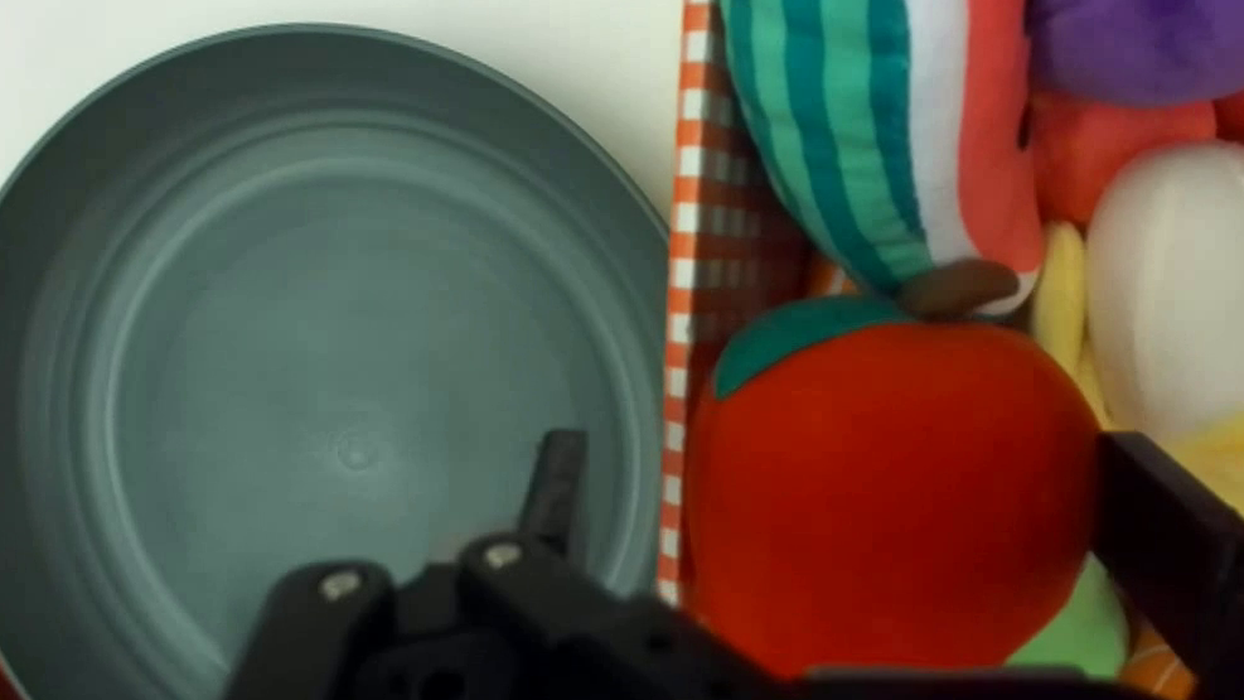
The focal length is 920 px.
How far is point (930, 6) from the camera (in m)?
0.14
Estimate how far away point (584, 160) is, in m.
0.24
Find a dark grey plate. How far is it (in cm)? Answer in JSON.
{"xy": [311, 288], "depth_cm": 29.2}
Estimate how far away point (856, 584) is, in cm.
15.3
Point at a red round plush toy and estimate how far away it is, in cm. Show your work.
Location: (894, 433)
Endpoints: (686, 486), (1095, 486)
Size in pixels = 1095 - 686 = 409 px
Actual size ≈ 7.0 cm
Distance = focal length × actual size / size in pixels = 920 × 7.0 / 409 = 15.7 cm
